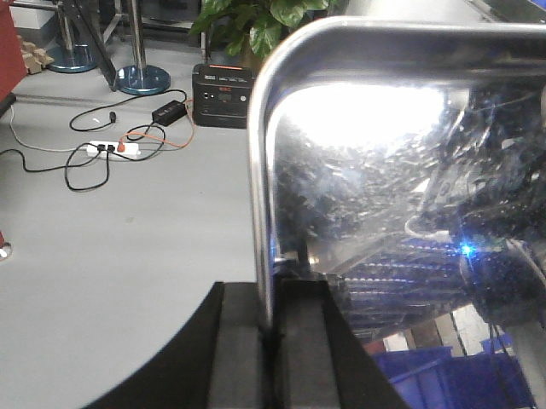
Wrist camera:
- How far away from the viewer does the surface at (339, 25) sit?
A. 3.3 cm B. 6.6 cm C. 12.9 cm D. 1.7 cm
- C. 12.9 cm
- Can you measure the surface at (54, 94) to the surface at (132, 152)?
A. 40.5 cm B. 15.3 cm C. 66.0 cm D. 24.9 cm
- C. 66.0 cm
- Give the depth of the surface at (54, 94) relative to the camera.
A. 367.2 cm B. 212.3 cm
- B. 212.3 cm
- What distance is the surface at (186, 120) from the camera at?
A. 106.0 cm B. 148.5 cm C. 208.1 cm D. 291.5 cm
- C. 208.1 cm
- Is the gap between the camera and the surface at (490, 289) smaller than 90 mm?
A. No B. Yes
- A. No
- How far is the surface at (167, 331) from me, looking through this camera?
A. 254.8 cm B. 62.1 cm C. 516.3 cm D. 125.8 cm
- D. 125.8 cm
